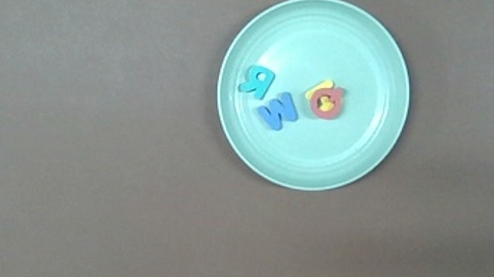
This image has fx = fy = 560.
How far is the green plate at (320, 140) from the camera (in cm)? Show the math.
Physical size ≈ 19.9 cm
Edge pixels: (245, 161), (380, 26)
Size in pixels = √((380 − 245)² + (161 − 26)²) = 191 px
Depth = focal length × physical size ÷ size in pixels = 560 × 19.9 ÷ 191 = 58.3 cm
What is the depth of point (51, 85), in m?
0.623
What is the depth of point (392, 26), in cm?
59.3
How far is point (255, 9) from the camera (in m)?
0.598
